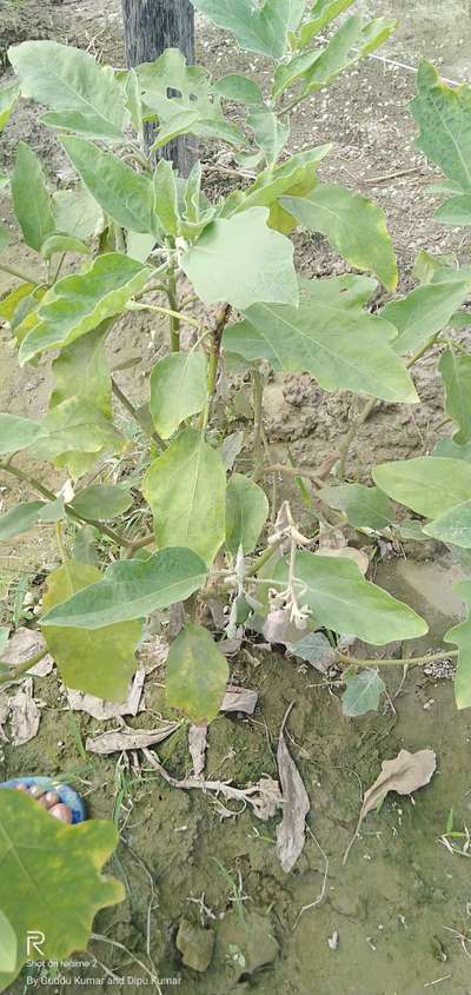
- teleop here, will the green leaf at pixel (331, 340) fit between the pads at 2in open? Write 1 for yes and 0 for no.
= 0
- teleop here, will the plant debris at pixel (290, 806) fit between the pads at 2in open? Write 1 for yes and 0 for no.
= 1
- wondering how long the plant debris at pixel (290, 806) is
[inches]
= 6.7
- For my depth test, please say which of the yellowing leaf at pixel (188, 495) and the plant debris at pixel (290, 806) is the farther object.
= plant debris
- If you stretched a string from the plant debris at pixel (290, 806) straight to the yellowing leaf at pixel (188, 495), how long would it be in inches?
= 17.3
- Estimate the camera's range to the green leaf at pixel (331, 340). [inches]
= 35.3
